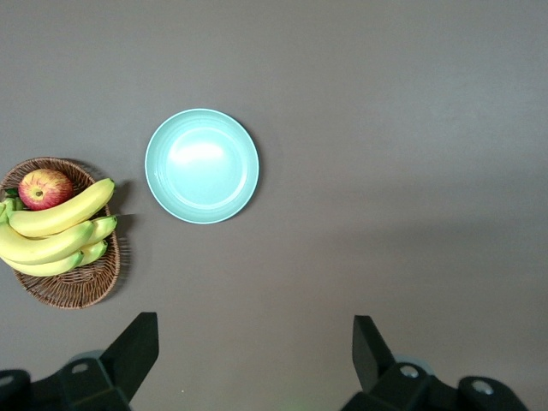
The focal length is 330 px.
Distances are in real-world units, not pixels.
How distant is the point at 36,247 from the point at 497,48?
0.83m

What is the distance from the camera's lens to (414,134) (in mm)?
583

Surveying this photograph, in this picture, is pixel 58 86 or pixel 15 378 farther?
pixel 58 86

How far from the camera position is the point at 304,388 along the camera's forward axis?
66.0 cm

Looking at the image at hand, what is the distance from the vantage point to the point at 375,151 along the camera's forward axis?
58.8 centimetres

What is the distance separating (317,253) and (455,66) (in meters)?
0.41

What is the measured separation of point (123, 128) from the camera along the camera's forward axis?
0.59 meters

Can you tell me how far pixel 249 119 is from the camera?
58.2 cm

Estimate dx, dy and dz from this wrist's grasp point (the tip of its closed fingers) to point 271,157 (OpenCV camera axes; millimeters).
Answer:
(2, -153, 428)

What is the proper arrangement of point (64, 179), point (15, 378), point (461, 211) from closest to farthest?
point (15, 378)
point (64, 179)
point (461, 211)

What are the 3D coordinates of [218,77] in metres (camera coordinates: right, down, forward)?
(-0.100, -0.228, 0.572)

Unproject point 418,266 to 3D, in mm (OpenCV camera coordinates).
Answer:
(265, 108, 619)

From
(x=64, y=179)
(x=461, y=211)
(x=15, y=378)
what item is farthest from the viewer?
(x=461, y=211)

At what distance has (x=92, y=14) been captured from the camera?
0.56 metres

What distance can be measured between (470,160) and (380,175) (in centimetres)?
16.3

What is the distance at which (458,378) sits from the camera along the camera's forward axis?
65.1 centimetres

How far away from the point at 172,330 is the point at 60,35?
56.6 cm

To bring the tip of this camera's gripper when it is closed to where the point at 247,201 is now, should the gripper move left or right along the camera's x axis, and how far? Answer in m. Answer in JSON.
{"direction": "left", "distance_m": 0.042}

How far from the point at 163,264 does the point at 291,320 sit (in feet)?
0.88

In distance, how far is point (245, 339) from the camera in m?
0.65

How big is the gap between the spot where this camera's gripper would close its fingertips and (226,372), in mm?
567

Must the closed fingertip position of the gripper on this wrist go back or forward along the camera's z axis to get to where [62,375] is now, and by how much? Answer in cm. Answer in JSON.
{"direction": "back", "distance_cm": 6.1}

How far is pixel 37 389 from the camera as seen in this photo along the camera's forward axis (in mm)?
103

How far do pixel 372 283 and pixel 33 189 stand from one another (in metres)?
0.61

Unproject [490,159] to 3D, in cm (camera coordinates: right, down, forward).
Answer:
(38.2, -8.9, 58.9)

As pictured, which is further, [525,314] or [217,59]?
[525,314]

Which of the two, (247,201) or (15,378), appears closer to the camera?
(15,378)
